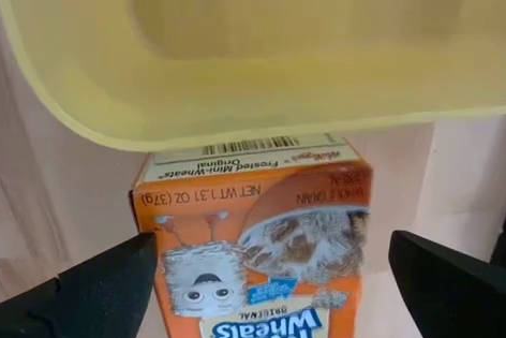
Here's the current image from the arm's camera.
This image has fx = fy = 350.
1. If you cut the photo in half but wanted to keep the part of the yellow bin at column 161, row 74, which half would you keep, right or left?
Left
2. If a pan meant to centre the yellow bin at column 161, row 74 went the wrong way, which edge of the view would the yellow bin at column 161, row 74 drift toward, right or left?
Left
